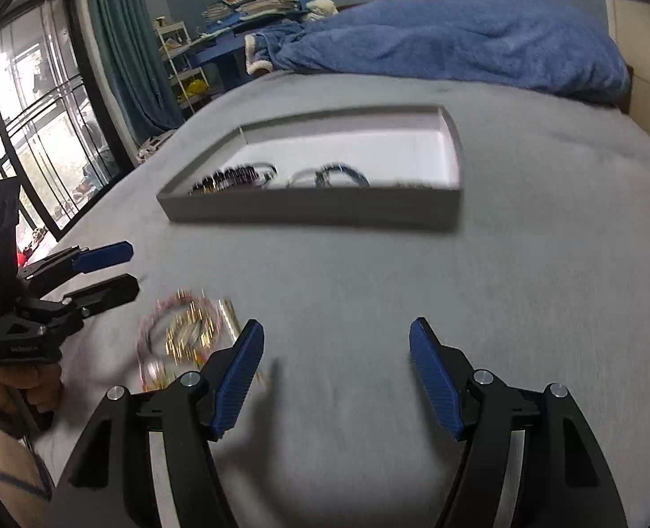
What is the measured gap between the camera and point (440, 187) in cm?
15.6

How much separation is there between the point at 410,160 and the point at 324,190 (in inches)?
4.76

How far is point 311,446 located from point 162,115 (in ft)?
7.416

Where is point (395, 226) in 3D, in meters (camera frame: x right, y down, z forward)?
(0.051, -0.027, 0.191)

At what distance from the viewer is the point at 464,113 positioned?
13.85 inches

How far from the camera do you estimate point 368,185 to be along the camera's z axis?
171mm

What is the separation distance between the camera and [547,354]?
4.06 inches

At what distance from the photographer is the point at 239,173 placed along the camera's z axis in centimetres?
28.8

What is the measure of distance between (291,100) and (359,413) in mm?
662

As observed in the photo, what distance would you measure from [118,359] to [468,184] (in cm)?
32.3

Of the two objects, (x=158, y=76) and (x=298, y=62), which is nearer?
(x=298, y=62)

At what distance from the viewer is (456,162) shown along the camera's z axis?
0.648ft

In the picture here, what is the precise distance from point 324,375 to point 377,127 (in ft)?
0.977

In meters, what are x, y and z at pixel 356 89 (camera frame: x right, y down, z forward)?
(0.074, -0.423, 0.566)

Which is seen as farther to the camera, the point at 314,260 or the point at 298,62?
the point at 298,62

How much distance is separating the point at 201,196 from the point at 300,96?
1.681ft

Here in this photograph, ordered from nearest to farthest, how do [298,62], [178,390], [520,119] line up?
[178,390] < [520,119] < [298,62]

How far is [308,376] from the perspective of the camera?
13.1cm

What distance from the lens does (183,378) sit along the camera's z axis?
2.96 inches

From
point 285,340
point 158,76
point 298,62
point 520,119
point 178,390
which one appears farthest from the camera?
point 158,76

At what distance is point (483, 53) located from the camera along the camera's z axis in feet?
1.783

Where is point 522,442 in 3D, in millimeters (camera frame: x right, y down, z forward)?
(87, 81, 80)

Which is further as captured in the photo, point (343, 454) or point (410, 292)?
point (410, 292)
